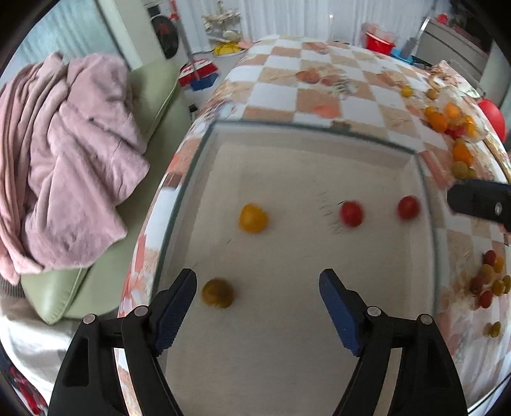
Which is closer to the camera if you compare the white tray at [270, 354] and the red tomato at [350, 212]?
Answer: The white tray
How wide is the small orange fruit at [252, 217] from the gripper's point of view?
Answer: 2.2 centimeters
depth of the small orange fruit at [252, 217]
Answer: 14.7 centimeters
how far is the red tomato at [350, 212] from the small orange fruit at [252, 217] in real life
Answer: 7.7 centimeters
